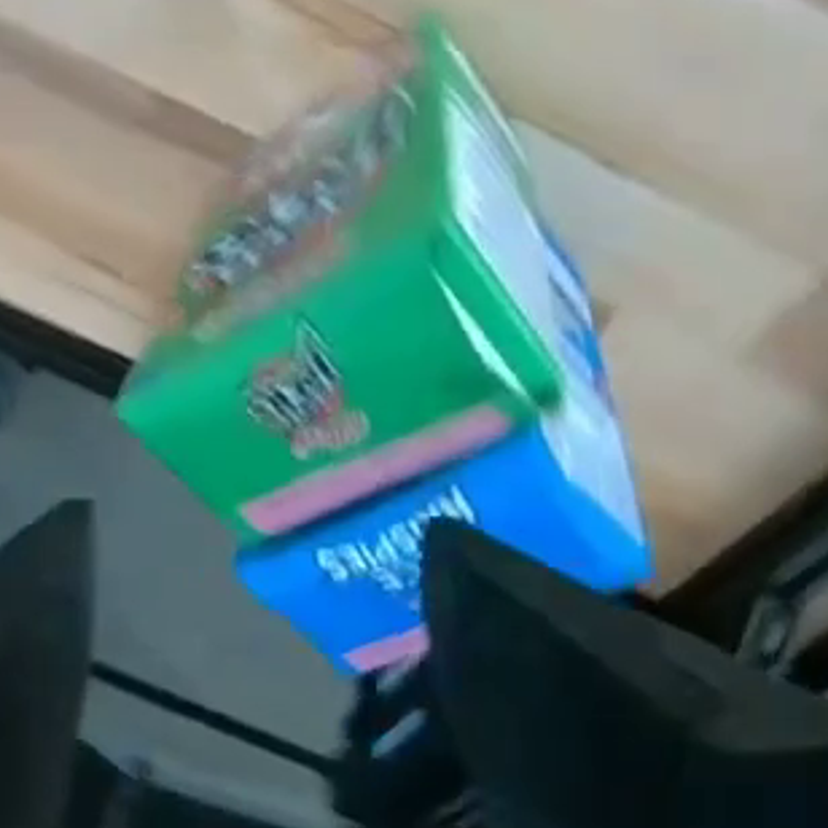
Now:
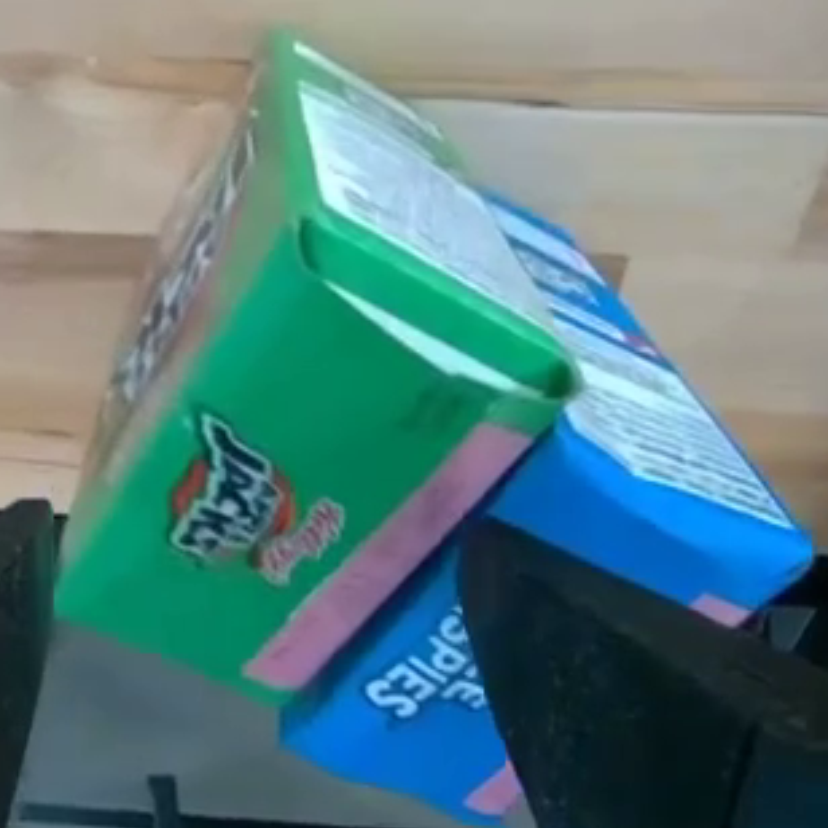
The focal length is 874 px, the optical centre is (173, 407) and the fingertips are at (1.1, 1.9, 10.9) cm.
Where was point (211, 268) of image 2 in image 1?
[336, 216]
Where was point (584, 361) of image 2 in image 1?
[565, 381]
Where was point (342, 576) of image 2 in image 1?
[344, 469]
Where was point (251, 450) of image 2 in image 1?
[328, 361]
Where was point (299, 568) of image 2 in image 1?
[317, 452]
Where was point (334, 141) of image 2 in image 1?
[469, 162]
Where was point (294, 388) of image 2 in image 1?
[374, 327]
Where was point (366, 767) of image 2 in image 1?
[289, 601]
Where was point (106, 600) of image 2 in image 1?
[165, 424]
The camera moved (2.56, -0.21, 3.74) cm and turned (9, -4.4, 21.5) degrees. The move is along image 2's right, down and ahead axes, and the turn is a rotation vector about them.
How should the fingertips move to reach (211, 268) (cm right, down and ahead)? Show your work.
Match in image 1: (336, 216)
Lens distortion: small
Without the rotation = (336, 216) rotated by (-9, 4.4, -21.5) degrees = (344, 294)
Shift in x = 344 - 211 = 133 px
Pixels from centre = 344 - 173 = 171 px
Depth = (focal length × move right - pixels from centre × move ahead) / shift = (874 × 2.56 - 171 × 3.74) / 133 = (2237.44 - 639.54) / 133 = 1597.9 / 133 = 12.0 cm
Right of the camera = (x - centre x) × depth / focal length = (211 - 173) × 12.0 / 874 = 0.5 cm
Down from the camera = (y - centre y) × depth / focal length = (268 - 407) × 12.0 / 874 = -1.9 cm
From the fingertips = (right, down, depth) - fingertips = (0.5, -1.9, 12.0) - (1.1, 1.9, 10.9) = (-0.6, -3.8, 1.1) cm
Is that point where the fingertips would close? no
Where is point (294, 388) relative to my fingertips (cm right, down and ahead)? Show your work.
Match in image 1: (374, 327)
Lens distortion: small
Without the rotation = (374, 327) rotated by (-9, 4.4, -21.5) degrees = (424, 380)
Shift in x = 424 - 294 = 130 px
Pixels from centre = 424 - 173 = 251 px
Depth = (focal length × move right - pixels from centre × move ahead) / shift = (874 × 2.56 - 251 × 3.74) / 130 = (2237.44 - 938.74) / 130 = 1298.7 / 130 = 10.0 cm
Right of the camera = (x - centre x) × depth / focal length = (294 - 173) × 10.0 / 874 = 1.4 cm
Down from the camera = (y - centre y) × depth / focal length = (388 - 407) × 10.0 / 874 = -0.2 cm
From the fingertips = (right, down, depth) - fingertips = (1.4, -0.2, 10.0) - (1.1, 1.9, 10.9) = (0.3, -2.1, -0.9) cm
Is that point where the fingertips would close? no
